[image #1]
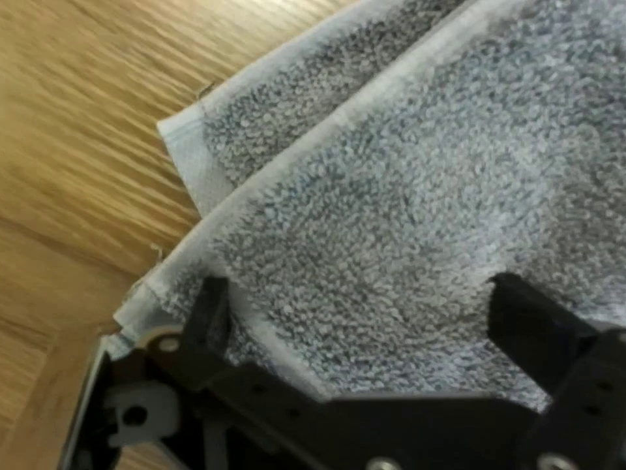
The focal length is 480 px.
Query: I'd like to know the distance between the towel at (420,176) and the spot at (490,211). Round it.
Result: 0.03 m
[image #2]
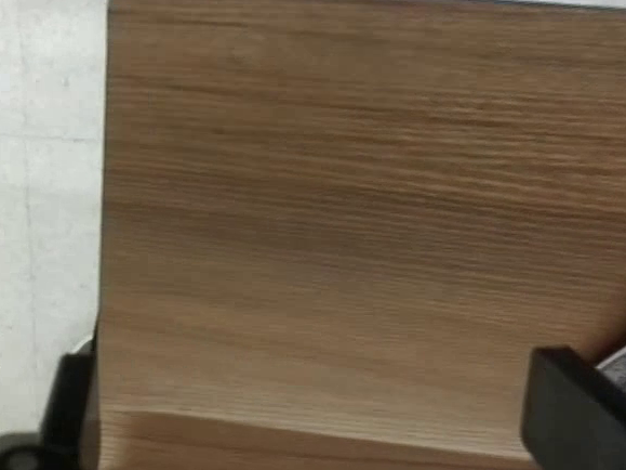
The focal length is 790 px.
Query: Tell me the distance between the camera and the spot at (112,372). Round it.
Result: 0.55 m
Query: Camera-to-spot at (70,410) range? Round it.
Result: 0.12 m
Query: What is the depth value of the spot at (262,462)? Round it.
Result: 0.59 m
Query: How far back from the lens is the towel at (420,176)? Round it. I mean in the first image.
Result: 0.15 m
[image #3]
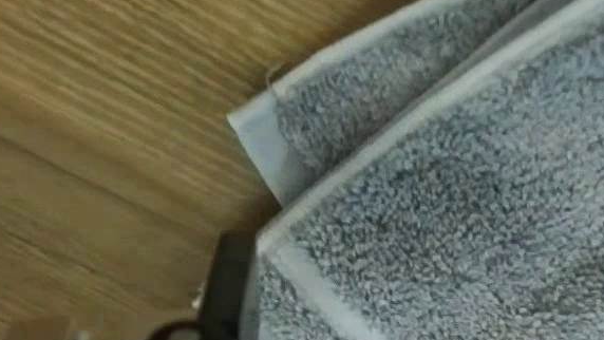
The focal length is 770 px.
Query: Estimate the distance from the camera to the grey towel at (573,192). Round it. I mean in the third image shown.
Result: 0.22 m
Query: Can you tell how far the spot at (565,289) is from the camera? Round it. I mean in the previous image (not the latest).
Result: 0.53 m
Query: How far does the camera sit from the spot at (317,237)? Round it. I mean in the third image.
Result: 0.23 m
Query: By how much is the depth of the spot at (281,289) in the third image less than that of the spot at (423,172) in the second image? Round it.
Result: 0.26 m
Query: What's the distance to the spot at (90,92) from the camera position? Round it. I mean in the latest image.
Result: 0.24 m
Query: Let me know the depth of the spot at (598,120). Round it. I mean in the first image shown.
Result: 0.16 m
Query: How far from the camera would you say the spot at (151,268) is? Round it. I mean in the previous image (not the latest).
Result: 0.52 m
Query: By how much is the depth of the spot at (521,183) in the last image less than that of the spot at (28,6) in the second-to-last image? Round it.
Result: 0.97 m
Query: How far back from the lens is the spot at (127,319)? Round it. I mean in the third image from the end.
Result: 0.15 m
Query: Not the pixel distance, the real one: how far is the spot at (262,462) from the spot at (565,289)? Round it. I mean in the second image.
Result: 0.24 m
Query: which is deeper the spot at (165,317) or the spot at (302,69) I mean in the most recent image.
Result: the spot at (165,317)
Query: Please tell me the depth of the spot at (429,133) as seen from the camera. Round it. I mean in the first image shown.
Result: 0.15 m
